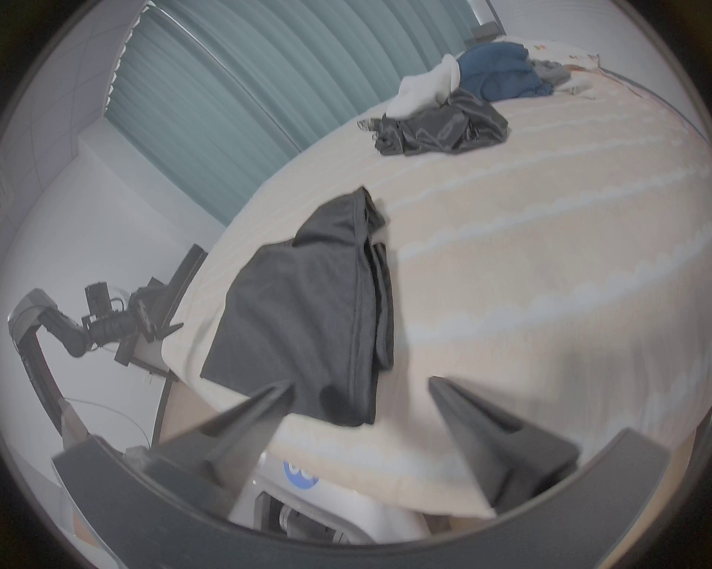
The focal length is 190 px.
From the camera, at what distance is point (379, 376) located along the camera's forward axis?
120 millimetres

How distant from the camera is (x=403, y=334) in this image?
0.414ft

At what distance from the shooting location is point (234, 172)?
164.9cm

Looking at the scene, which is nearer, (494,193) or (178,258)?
(494,193)

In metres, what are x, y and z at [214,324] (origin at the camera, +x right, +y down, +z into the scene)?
(-0.299, 0.084, 0.347)

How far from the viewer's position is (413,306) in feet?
0.438

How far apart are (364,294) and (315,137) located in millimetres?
1774

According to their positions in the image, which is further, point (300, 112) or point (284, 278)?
point (300, 112)

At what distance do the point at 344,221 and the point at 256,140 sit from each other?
1.917 meters

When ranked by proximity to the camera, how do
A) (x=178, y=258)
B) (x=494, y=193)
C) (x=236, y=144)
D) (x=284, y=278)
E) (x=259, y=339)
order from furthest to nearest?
1. (x=178, y=258)
2. (x=236, y=144)
3. (x=284, y=278)
4. (x=259, y=339)
5. (x=494, y=193)

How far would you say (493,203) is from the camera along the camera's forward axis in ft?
0.451

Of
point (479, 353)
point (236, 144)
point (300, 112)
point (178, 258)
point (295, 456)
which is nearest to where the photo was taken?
point (479, 353)

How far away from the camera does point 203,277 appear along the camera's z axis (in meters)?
0.729

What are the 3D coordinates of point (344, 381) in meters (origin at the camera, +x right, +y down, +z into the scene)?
(-0.007, 0.064, 0.120)

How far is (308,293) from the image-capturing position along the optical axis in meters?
0.180

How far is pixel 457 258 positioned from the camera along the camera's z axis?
13.3cm

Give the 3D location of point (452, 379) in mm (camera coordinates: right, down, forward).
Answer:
(54, 53, 94)

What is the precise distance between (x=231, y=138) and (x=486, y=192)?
2.169m

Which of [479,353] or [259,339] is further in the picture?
[259,339]

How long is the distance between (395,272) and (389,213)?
86 millimetres

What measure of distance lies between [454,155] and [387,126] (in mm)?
144

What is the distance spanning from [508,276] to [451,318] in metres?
0.047

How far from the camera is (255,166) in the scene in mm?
1601
